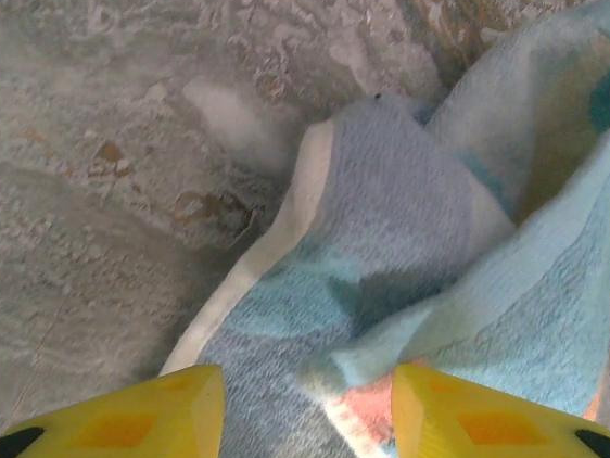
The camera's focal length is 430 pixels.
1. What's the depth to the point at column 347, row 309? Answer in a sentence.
I'd say 10.0cm.
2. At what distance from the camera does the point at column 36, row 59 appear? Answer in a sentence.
The depth is 9.4cm.
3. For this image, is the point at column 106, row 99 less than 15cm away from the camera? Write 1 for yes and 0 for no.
1
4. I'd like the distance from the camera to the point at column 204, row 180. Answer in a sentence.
I'd say 11.4cm.
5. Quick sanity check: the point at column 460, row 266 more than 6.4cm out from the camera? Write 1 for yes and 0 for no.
1
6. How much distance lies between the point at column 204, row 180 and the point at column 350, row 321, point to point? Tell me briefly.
approx 5.3cm
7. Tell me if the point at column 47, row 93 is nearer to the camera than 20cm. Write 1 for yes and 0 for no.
1
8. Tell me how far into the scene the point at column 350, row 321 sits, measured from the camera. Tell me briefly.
10.1cm.
